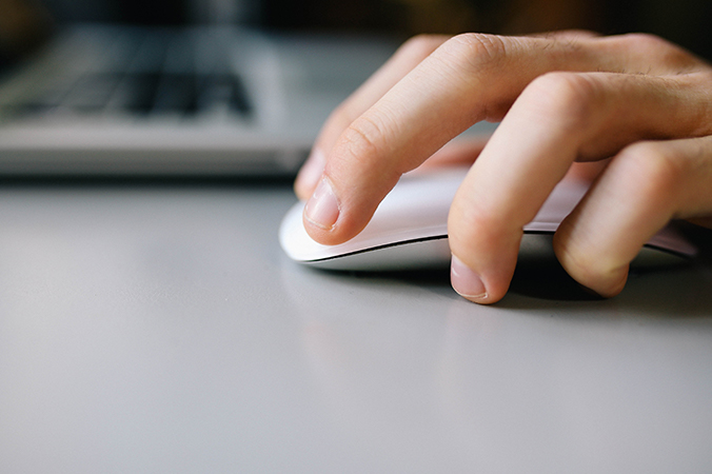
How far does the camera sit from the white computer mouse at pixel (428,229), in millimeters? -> Approximately 168 millimeters
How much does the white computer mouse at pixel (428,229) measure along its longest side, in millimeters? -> Approximately 105 millimeters
